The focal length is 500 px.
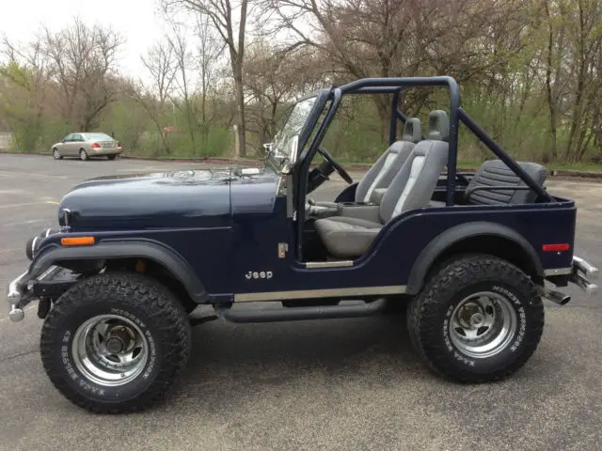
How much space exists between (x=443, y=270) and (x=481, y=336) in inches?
21.5

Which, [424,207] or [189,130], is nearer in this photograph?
[424,207]

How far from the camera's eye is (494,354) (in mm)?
3166

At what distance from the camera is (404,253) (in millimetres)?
3059

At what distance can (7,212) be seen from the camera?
9359mm

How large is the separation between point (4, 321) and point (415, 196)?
358 centimetres

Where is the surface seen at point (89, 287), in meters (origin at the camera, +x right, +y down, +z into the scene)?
(-1.20, 0.35, 2.86)

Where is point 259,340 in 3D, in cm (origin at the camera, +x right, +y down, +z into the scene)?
(-33, 90, 392)

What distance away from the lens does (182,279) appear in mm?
2852

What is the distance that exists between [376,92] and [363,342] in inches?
75.5

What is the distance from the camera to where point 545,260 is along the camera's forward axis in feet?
10.6

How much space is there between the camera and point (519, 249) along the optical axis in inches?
126

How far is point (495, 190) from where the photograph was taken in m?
3.71

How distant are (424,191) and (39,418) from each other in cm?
273

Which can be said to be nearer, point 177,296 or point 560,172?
point 177,296

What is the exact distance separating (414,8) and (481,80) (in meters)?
3.35

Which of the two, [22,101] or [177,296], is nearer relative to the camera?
[177,296]

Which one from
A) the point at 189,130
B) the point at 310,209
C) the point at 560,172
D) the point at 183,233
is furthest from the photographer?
the point at 189,130

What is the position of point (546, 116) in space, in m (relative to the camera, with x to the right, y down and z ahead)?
(7.87, -3.48, 16.05)

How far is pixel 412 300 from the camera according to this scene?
3207 mm

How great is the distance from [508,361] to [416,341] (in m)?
0.60

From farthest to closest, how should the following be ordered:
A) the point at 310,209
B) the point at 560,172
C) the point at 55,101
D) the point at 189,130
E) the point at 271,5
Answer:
the point at 55,101
the point at 189,130
the point at 271,5
the point at 560,172
the point at 310,209

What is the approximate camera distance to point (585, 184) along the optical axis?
41.1 ft
